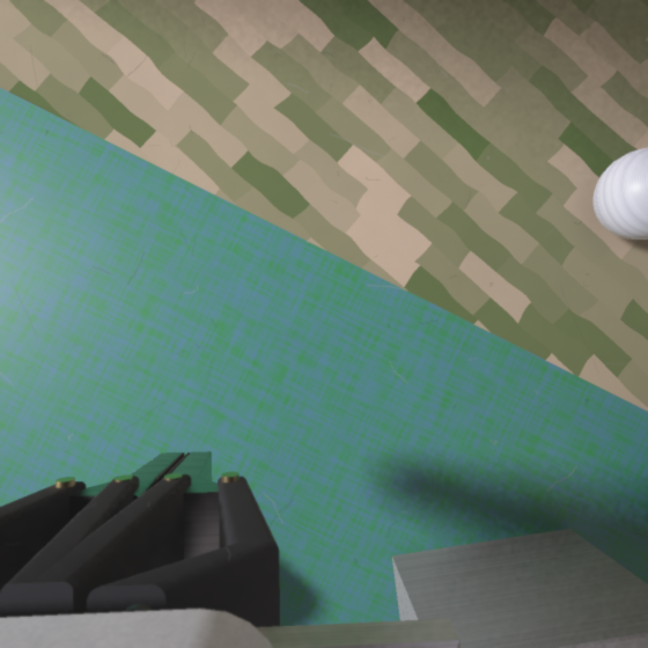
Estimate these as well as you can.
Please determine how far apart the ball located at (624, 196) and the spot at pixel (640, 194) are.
0.006 m
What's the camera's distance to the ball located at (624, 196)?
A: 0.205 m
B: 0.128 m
A
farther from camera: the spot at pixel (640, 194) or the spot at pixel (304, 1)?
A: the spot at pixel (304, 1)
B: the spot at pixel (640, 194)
A
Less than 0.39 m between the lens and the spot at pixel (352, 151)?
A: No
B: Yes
B
